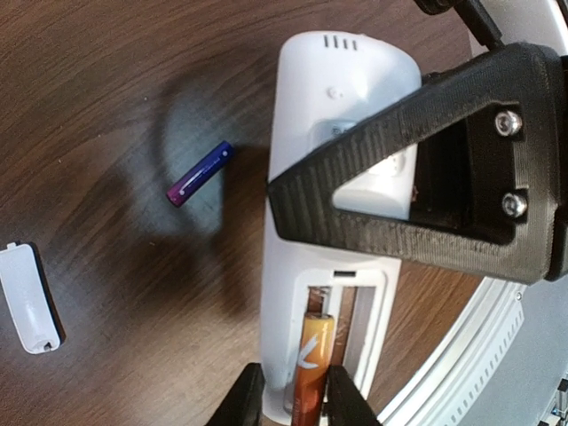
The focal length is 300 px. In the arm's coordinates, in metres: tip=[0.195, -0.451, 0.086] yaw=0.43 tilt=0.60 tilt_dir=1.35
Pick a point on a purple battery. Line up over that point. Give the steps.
Purple battery: at (214, 161)
Going straight down, the gripper lands at: (294, 376)
Gap right in the image: about -0.018 m
Gap up in the image: about 0.088 m
Image right, in the arm's axes = (cos(yaw), sin(yaw)) = (cos(0.43), sin(0.43)) = (0.909, 0.417)
Image up, in the arm's axes = (-sin(yaw), cos(yaw)) = (-0.417, 0.909)
Move = gap right * image right + gap up * image up = -0.018 * (0.909, 0.417) + 0.088 * (-0.417, 0.909) = (-0.053, 0.072) m
Target = tip + move = (0.195, -0.451) + (-0.053, 0.072) = (0.142, -0.379) m
Distance to move = sqrt((-0.053)^2 + 0.072^2) = 0.089 m
Lined up to begin with (within 0.02 m)? 0.089 >= 0.02, so no
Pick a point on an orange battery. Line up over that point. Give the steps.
Orange battery: at (316, 346)
Going straight down, the gripper lands at: (294, 376)
Gap right in the image: about 0.003 m
Gap up in the image: about 0.015 m
Image right, in the arm's axes = (cos(yaw), sin(yaw)) = (cos(0.43), sin(0.43)) = (0.909, 0.417)
Image up, in the arm's axes = (-sin(yaw), cos(yaw)) = (-0.417, 0.909)
Move = gap right * image right + gap up * image up = 0.003 * (0.909, 0.417) + 0.015 * (-0.417, 0.909) = (-0.004, 0.015) m
Target = tip + move = (0.195, -0.451) + (-0.004, 0.015) = (0.191, -0.436) m
Distance to move = sqrt((-0.004)^2 + 0.015^2) = 0.016 m
Lined up to begin with (within 0.02 m)? 0.016 < 0.02, so yes
